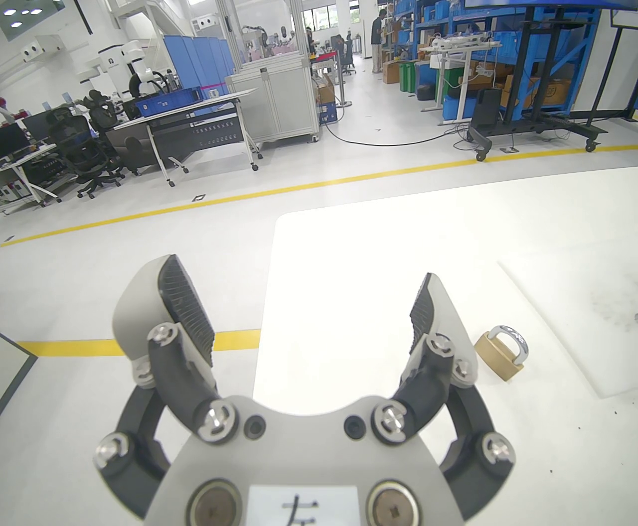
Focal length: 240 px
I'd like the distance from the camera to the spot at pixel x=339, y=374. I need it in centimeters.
Estimated at 28 centimeters.
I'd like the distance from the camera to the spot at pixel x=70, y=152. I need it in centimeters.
Estimated at 292 centimeters.
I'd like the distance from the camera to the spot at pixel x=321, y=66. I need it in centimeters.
Estimated at 359 centimeters.
